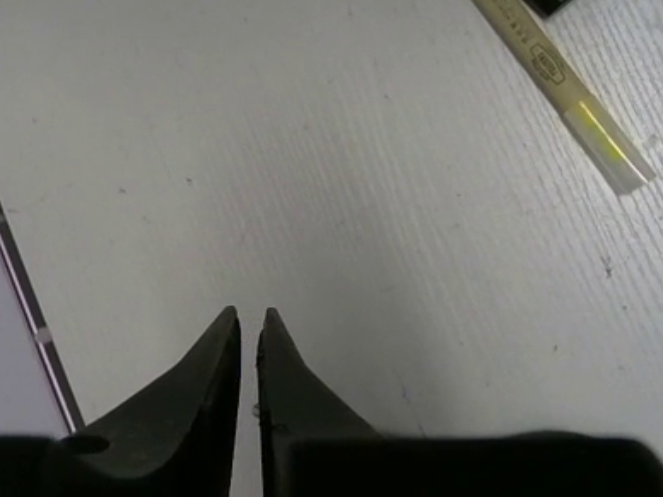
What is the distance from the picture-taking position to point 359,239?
284 millimetres

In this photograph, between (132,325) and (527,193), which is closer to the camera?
(527,193)

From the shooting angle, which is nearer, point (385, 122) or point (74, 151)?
point (385, 122)

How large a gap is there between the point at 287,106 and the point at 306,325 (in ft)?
0.311

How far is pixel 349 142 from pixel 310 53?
0.137 feet

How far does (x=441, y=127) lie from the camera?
273mm

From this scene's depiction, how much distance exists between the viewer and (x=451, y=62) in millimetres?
271

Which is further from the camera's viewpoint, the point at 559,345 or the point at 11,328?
the point at 11,328

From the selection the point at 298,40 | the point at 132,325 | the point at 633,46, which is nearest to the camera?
the point at 633,46

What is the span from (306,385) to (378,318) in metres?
0.184

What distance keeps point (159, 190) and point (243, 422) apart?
23.6 cm

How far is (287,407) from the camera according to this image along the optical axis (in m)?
0.090

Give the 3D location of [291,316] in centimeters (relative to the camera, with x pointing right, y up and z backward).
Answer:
(-1.8, -3.0, -29.3)

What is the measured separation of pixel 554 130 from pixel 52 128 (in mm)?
229

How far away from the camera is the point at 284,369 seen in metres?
0.108

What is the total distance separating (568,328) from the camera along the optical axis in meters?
0.267

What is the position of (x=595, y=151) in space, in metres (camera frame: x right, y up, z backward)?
(0.097, 0.036, -0.255)

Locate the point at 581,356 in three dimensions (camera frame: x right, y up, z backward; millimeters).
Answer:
(96, -42, -266)

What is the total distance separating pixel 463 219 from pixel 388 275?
38mm

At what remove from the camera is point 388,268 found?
0.282 m

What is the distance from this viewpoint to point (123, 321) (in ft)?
1.030

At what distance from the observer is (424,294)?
0.279 metres

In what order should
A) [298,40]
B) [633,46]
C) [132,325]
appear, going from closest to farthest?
[633,46] → [298,40] → [132,325]
